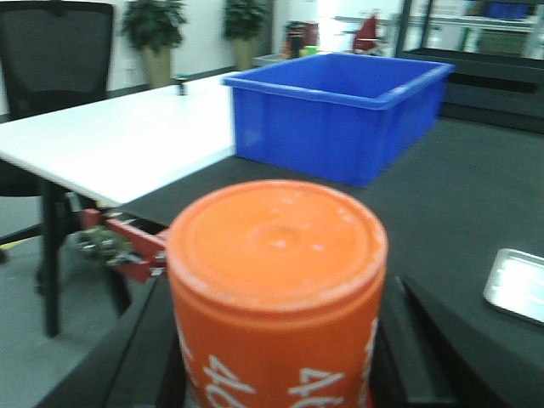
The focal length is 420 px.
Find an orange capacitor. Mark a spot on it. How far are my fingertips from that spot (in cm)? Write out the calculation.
Where the fingertips would meet: pixel (273, 294), depth ≈ 12.0 cm
Orange capacitor: pixel (276, 281), depth ≈ 7.6 cm
Forward = object depth - fingertip depth = 7.6 - 12.0 = -4.4 cm
Right of the fingertips ≈ 0.1 cm
Down from the fingertips ≈ -1.3 cm
Straight-line distance = √(forward² + right² + down²) = √((-4.4)² + 0.1² + (-1.3)²) = 4.6 cm
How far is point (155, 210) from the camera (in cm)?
73.7
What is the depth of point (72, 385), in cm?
7.1
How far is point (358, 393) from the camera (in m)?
0.081
